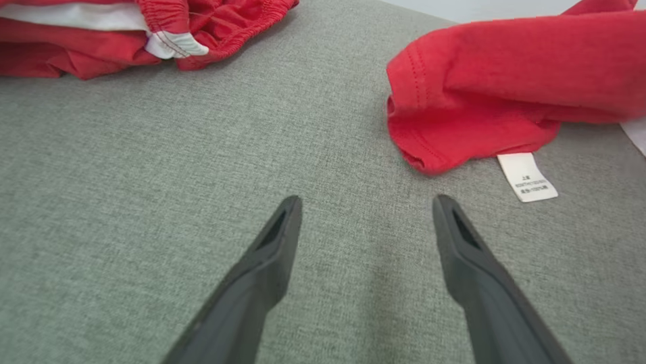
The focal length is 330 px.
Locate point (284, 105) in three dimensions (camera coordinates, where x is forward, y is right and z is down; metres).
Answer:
(0.193, -0.022, -0.044)

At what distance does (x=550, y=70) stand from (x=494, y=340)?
15.3cm

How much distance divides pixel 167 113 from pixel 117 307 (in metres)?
0.097

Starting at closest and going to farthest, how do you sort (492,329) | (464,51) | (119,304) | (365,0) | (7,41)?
(492,329), (119,304), (464,51), (7,41), (365,0)

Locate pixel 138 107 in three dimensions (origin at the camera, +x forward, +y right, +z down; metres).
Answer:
(0.181, -0.096, -0.039)

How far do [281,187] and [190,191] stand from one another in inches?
1.54

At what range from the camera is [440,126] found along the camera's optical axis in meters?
0.177

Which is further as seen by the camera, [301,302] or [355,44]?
[355,44]

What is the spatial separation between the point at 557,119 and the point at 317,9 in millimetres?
217

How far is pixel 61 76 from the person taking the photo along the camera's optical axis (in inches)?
7.60

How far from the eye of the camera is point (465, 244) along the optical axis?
0.260 feet

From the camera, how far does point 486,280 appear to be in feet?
0.228

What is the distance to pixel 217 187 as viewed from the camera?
156 millimetres

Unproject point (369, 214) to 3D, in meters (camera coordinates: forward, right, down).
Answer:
(0.154, 0.022, 0.015)

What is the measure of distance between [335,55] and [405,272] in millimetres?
161

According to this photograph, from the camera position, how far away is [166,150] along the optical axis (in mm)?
166

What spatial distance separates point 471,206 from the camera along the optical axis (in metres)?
0.160

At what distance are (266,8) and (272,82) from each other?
72 mm

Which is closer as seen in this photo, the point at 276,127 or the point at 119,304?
the point at 119,304

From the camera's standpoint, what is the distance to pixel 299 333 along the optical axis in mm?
126

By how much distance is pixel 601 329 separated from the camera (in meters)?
0.130

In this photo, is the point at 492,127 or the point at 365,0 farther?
the point at 365,0

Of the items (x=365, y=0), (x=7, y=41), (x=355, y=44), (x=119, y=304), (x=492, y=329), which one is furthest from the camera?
(x=365, y=0)
